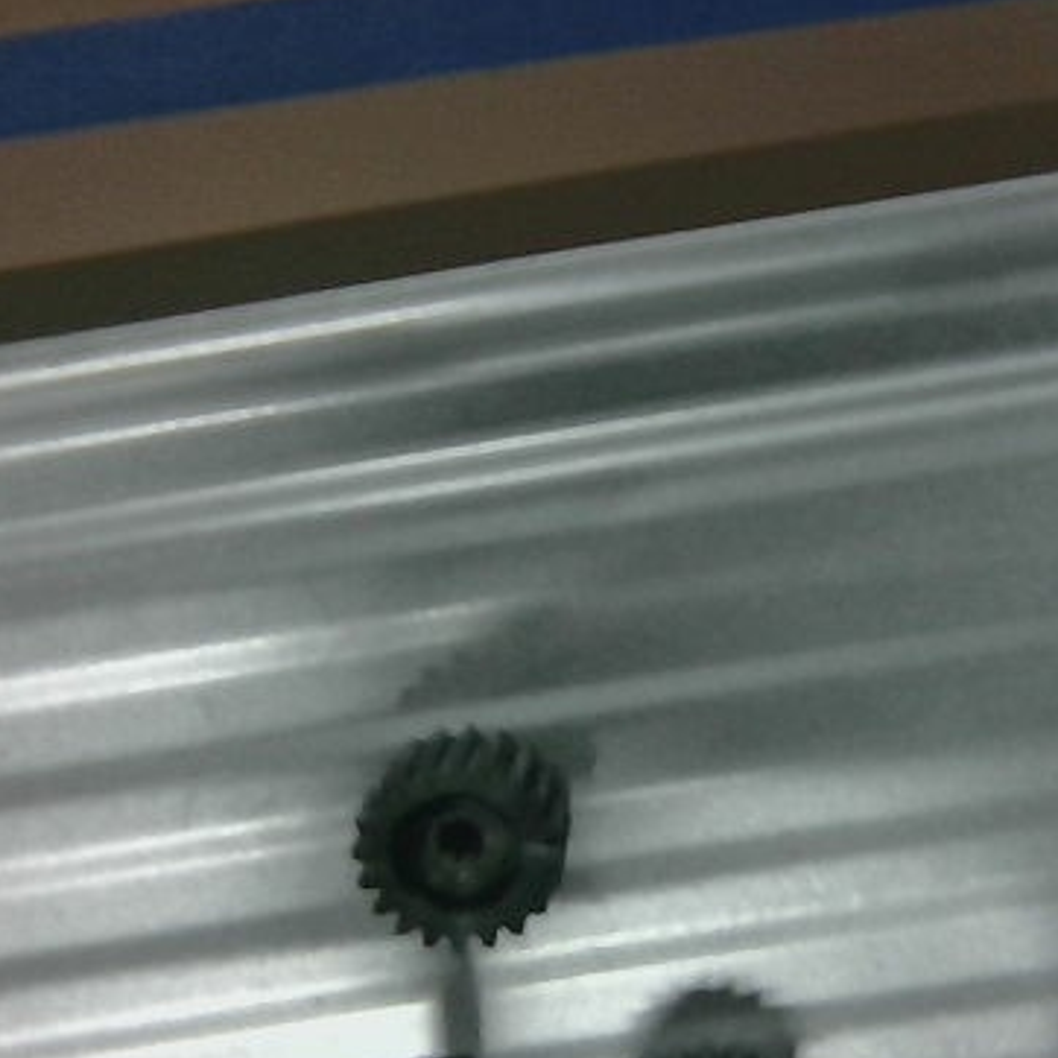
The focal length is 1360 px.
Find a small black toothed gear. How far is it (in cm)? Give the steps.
Pixel: (463, 831)
Endpoints: (450, 942), (473, 730)
Span in pixels = √((473 − 450)² + (942 − 730)²) = 213 px
Physical span ≈ 2.1 cm
Depth = focal length × physical span / span in pixels = 1360 × 2.1 / 213 = 13.4 cm
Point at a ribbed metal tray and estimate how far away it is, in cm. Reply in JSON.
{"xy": [1047, 588], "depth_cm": 14.4}
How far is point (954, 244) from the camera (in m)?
0.135
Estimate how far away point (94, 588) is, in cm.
14.2
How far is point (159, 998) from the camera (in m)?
0.149
